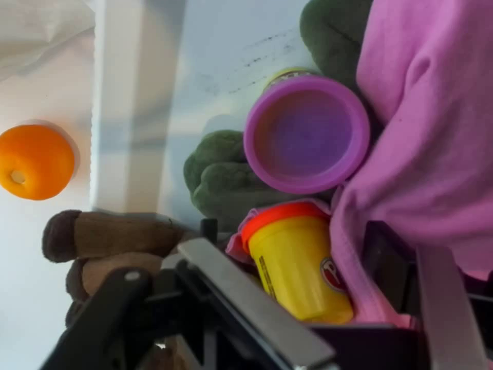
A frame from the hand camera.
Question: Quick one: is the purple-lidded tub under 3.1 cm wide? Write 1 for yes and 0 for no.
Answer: 0

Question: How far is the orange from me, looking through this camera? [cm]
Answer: 35.7 cm

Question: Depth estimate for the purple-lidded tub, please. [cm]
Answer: 16.1 cm

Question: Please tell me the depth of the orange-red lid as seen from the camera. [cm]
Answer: 18.1 cm

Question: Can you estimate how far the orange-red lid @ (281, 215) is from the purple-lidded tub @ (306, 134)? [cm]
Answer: 4.2 cm

